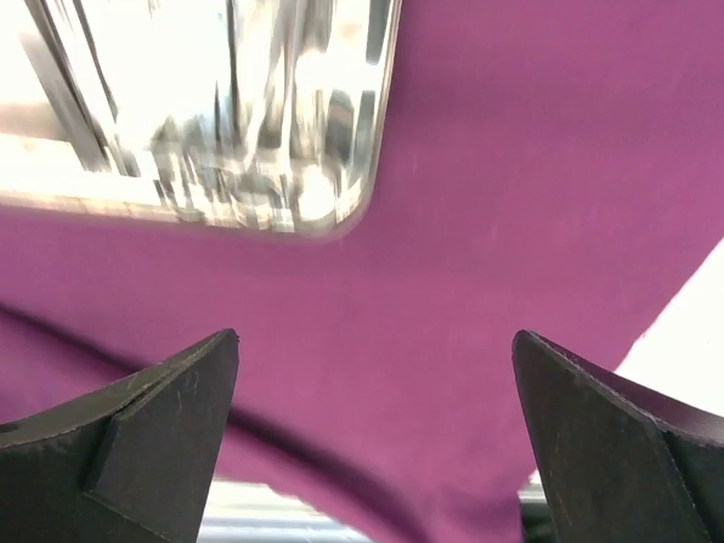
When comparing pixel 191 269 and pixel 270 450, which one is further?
pixel 270 450

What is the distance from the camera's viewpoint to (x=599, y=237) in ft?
0.763

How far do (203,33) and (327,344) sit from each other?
0.172 meters

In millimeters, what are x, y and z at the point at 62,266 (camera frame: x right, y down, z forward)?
(-155, -2, 251)

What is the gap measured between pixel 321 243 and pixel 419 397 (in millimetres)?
136

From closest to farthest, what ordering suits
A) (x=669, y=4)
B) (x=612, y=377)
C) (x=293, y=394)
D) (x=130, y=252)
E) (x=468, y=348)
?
(x=612, y=377), (x=669, y=4), (x=130, y=252), (x=468, y=348), (x=293, y=394)

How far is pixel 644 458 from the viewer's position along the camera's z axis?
7.3 cm

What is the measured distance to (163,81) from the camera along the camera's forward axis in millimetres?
191

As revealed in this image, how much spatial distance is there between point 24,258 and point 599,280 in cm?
29.9

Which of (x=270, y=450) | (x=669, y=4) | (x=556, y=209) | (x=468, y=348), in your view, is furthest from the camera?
(x=270, y=450)

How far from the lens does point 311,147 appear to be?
8.17 inches

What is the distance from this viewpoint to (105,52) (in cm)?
18.3

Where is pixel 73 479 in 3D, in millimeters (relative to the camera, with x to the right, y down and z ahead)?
(-42, 30, 70)

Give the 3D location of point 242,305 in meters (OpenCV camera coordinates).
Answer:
(-0.066, 0.019, 0.265)

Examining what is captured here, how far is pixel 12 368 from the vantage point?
302 mm

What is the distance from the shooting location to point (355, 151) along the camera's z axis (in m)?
0.208

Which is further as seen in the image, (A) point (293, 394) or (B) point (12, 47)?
(A) point (293, 394)

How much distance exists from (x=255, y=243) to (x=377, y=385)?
12.6 centimetres

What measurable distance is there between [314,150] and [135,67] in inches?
2.94

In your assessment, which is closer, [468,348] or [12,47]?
[12,47]

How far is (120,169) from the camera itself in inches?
8.51

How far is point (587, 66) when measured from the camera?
0.602 ft

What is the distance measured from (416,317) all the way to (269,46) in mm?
155
